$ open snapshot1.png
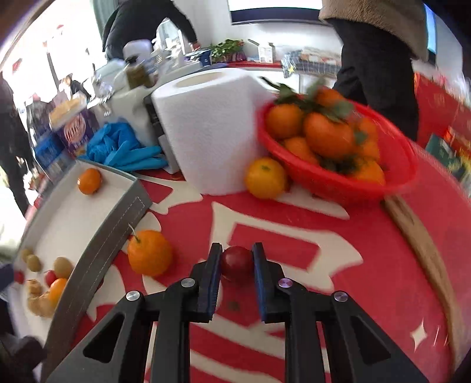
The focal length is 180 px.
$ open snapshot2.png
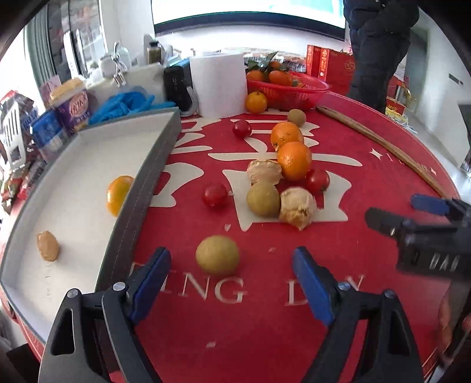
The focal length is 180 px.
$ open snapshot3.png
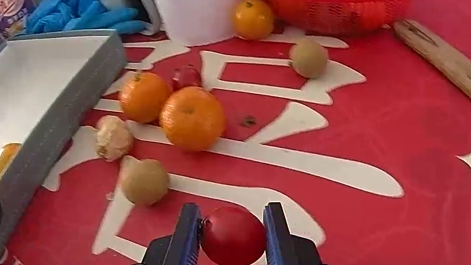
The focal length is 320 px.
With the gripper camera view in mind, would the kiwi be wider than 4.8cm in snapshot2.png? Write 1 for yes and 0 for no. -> 0
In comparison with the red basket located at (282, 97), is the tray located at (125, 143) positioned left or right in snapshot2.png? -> Left.
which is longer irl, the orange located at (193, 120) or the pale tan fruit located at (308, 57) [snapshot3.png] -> The orange.
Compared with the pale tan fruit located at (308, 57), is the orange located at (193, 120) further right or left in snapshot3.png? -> Left.
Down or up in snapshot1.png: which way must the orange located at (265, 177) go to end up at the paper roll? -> Up.
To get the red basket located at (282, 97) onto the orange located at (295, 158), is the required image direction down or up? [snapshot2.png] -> Down.
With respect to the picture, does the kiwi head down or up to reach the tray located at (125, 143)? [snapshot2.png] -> Up.
